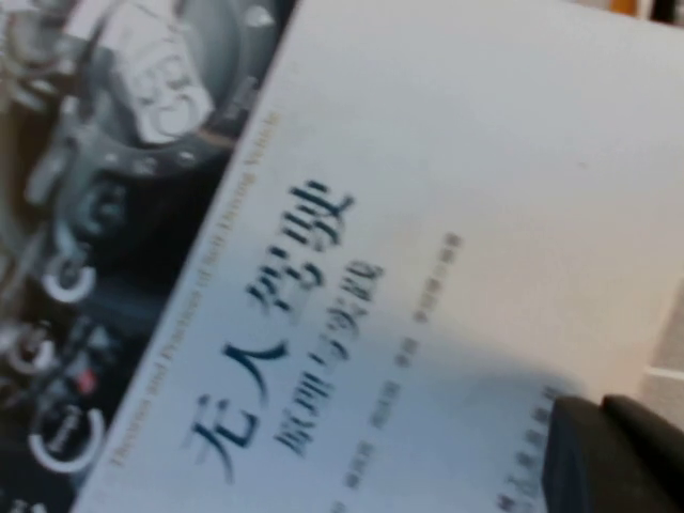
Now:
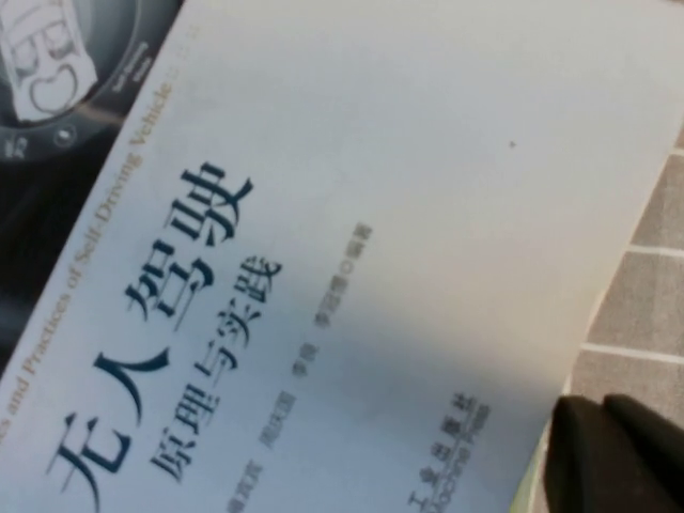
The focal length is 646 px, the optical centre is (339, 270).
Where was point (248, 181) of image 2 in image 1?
[349, 195]
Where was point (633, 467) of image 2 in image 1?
on the gripper
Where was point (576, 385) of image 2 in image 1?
hidden
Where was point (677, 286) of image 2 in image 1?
out of view
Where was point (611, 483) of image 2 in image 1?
on the gripper
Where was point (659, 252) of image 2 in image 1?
out of view
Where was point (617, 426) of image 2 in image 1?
on the gripper
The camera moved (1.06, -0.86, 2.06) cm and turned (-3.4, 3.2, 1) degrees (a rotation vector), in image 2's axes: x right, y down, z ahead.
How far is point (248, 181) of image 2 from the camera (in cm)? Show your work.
In image 1: (349, 195)
Lens distortion: small
Corrected for the turn = (349, 195) rotated by (3.4, -3.2, -1) degrees = (311, 156)
Shift in x = 311 - 248 = 63 px
Pixels from centre = 311 - 339 = -28 px
Depth = (focal length * move right - pixels from centre * move ahead) / shift = (646 * 1.06 - (-28) * 2.06) / 63 = (684.76 - (-57.68)) / 63 = 742.44 / 63 = 11.8 cm
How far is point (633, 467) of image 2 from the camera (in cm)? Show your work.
In image 1: it moves with the camera, so can't triangulate
Estimated depth ≈ 8.9 cm
